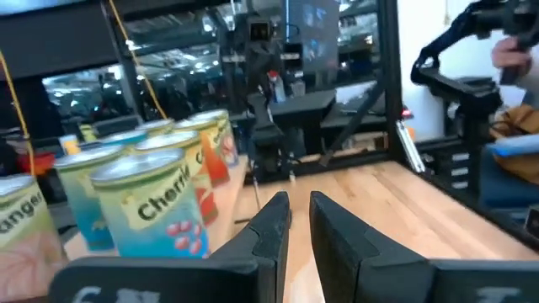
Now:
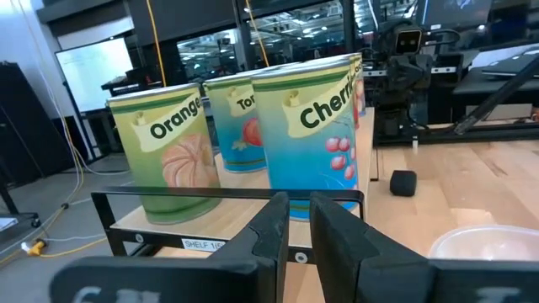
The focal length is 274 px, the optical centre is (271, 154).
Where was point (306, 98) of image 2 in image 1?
[141, 196]
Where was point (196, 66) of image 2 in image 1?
[73, 103]
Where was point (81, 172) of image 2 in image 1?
out of view
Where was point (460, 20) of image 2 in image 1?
[317, 68]
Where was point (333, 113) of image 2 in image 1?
[169, 203]
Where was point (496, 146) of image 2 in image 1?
[350, 173]
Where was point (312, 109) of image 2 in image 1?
[147, 204]
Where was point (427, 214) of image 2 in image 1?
[299, 245]
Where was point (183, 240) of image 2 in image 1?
out of view
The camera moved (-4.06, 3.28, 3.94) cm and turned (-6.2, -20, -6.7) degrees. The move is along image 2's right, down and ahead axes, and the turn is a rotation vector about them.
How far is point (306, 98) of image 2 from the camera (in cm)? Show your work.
Match in image 1: (141, 196)
Lens distortion: small
Without the rotation = (141, 196) rotated by (6.2, 20, 6.7) degrees = (244, 155)
Parallax in x = 244 − 306 = -62 px
Pixels from centre = 244 − 271 = -27 px
Depth = (focal length × move right − pixels from centre × move ahead) / parallax = (274 × (-4.06) − (-27) × 3.94) / (-62) = (-1112.44 − (-106.38)) / (-62) = -1006.06 / (-62) = 16.2 cm
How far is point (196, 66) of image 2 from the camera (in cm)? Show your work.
Match in image 1: (73, 103)
Lens distortion: small
Without the rotation = (73, 103) rotated by (6.2, 20, 6.7) degrees = (197, 67)
Parallax in x = 197 − 196 = 1 px, too small to triangulate
Estimated depth ≈ 360.8 cm
